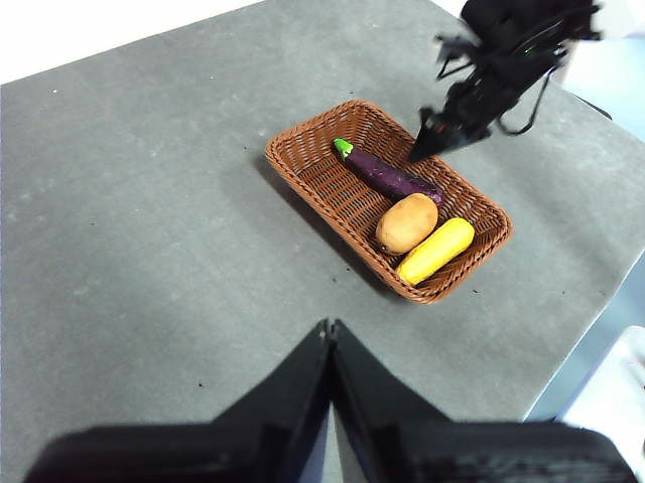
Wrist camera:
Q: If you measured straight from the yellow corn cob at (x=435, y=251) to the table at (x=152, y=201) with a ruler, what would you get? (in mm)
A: 361
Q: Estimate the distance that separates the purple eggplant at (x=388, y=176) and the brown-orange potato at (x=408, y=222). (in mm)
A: 93
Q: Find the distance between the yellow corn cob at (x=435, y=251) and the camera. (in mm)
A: 542
